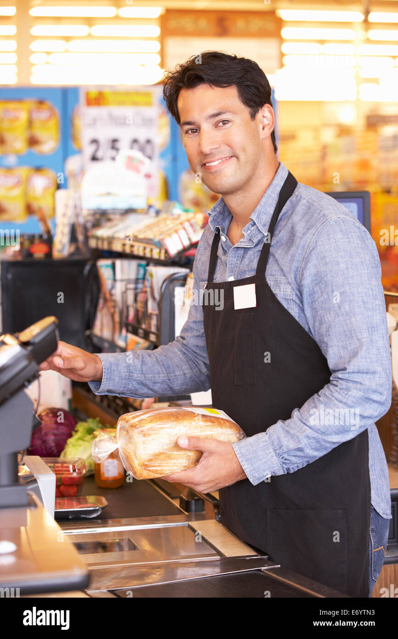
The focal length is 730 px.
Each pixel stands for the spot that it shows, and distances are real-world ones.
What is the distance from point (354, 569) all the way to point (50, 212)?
17.2ft

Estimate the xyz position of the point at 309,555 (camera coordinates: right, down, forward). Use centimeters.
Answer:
(27, 57, 175)

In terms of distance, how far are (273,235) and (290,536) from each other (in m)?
0.75

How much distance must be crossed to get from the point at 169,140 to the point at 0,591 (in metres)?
5.53

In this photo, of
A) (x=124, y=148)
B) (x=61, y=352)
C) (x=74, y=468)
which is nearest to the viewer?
(x=61, y=352)

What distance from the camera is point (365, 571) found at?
5.86 ft

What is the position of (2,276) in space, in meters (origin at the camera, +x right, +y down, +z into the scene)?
(-1.35, -0.30, 4.98)

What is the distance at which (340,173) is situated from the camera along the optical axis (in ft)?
25.3

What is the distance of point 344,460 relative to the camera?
5.72 feet

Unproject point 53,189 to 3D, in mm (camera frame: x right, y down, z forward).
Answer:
(-1287, -1149, 6426)

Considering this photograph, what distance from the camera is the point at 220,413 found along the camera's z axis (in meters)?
1.77

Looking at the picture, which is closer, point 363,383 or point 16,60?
point 363,383

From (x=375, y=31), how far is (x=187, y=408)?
8879 millimetres

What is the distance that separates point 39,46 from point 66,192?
390 centimetres

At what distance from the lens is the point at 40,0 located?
8391 millimetres

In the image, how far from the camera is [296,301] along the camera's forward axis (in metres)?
1.73

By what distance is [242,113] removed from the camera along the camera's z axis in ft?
6.12

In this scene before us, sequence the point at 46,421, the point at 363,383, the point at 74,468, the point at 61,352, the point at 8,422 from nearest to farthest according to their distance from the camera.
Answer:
the point at 8,422, the point at 363,383, the point at 61,352, the point at 74,468, the point at 46,421

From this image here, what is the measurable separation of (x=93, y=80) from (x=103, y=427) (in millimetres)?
6615

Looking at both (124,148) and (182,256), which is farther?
(124,148)

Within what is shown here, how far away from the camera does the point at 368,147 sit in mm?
6723

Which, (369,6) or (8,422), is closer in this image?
(8,422)

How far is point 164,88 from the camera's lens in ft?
7.11
